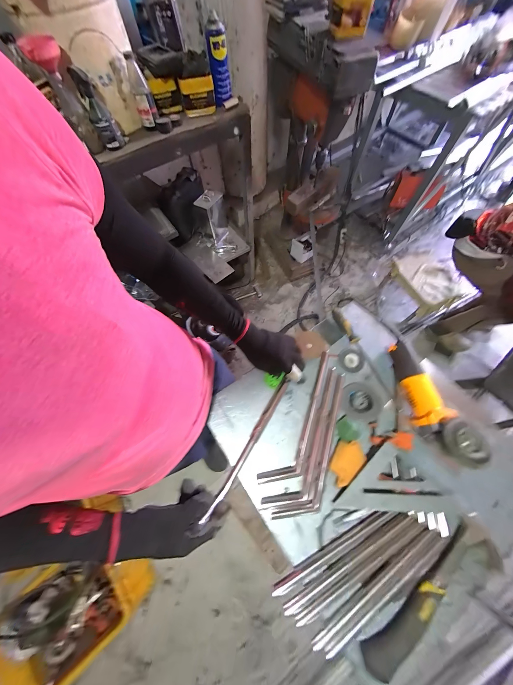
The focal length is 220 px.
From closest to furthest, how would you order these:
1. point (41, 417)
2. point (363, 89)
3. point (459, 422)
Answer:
point (41, 417), point (459, 422), point (363, 89)

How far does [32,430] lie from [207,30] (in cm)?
118.2

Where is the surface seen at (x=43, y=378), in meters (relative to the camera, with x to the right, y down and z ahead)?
(-0.166, 0.028, 0.170)

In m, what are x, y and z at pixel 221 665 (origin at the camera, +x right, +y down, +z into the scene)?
(-0.157, 1.464, 0.996)

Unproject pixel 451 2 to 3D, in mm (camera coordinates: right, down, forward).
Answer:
(1217, -2112, 1365)

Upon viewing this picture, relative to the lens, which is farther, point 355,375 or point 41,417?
point 355,375

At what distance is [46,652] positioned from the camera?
908mm

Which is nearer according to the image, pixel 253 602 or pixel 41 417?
pixel 41 417

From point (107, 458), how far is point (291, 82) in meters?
1.611

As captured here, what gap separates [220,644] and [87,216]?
174.8 cm

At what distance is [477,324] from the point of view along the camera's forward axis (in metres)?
1.346

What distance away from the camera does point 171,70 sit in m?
0.746

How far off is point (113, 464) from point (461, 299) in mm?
2197

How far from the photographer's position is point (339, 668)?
40.52 inches

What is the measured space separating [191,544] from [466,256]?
5.227 feet

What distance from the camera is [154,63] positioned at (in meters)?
0.758

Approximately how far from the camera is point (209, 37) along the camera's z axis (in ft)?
2.323

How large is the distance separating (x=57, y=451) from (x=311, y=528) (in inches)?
19.07

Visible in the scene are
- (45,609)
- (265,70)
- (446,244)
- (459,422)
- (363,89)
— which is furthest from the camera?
(446,244)

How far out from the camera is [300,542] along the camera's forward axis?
441mm

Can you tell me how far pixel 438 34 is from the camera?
1454mm

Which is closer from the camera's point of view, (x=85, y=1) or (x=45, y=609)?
(x=85, y=1)

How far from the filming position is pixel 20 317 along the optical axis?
0.151 m
